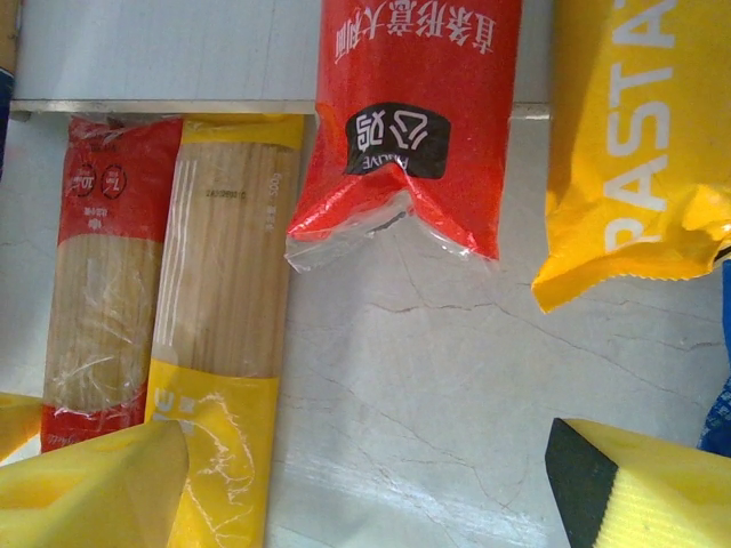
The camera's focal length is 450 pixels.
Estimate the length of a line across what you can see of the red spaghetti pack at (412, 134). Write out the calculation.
Real size ≈ 6.5 cm
Edge pixels: (320, 126), (506, 144)
Size in pixels = √((506 - 320)² + (144 - 126)²) = 187 px
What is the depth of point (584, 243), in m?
0.132
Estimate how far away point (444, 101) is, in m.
0.139
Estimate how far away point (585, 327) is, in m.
0.220
